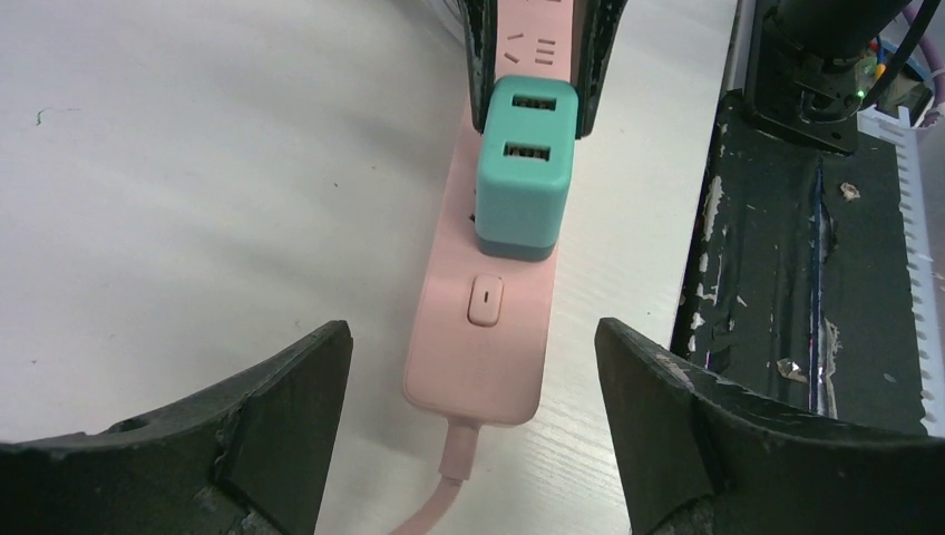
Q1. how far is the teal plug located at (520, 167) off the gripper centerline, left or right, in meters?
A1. Right 0.013m.

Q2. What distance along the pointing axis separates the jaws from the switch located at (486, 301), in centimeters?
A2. 0.9cm.

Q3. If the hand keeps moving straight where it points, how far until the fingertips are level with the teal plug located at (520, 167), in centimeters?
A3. 2.3cm.

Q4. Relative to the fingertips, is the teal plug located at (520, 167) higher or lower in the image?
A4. Higher.

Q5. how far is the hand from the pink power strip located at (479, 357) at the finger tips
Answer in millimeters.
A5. 9mm.

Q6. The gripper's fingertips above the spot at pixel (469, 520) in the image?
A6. Yes.

